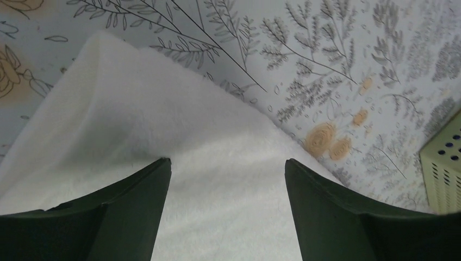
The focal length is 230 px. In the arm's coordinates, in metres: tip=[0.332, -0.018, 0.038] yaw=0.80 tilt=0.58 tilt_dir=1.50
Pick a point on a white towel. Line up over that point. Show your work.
White towel: pixel (130, 111)
Going straight down, the gripper lands at: (215, 147)
Gap right in the picture ≈ -0.049 m
Gap up in the picture ≈ 0.036 m
Picture right, in the arm's axes = (cos(yaw), sin(yaw)) = (cos(0.80), sin(0.80)) = (0.697, 0.717)
Picture up, in the arm's axes = (-sin(yaw), cos(yaw)) = (-0.717, 0.697)
Move = gap right · picture right + gap up · picture up = -0.049 · (0.697, 0.717) + 0.036 · (-0.717, 0.697) = (-0.060, -0.010) m
Target = tip + move = (0.332, -0.018) + (-0.060, -0.010) = (0.272, -0.028) m
Distance to move = √((-0.060)² + (-0.010)²) = 0.061 m
Lined up to begin with (within 0.02 m)? 0.061 ≥ 0.02, so no
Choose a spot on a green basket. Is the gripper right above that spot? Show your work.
Green basket: pixel (441, 152)
Going straight down, the gripper lands at: (215, 147)
Gap right in the picture ≈ 0.341 m
Gap up in the picture ≈ -0.097 m
Picture right, in the arm's axes = (cos(yaw), sin(yaw)) = (cos(0.80), sin(0.80)) = (0.697, 0.717)
Picture up, in the arm's axes = (-sin(yaw), cos(yaw)) = (-0.717, 0.697)
Move = gap right · picture right + gap up · picture up = 0.341 · (0.697, 0.717) + (-0.097) · (-0.717, 0.697) = (0.307, 0.177) m
Target = tip + move = (0.332, -0.018) + (0.307, 0.177) = (0.639, 0.159) m
Distance to move = √(0.307² + 0.177²) = 0.354 m
Lined up (within 0.02 m)? 0.354 ≥ 0.02, so no
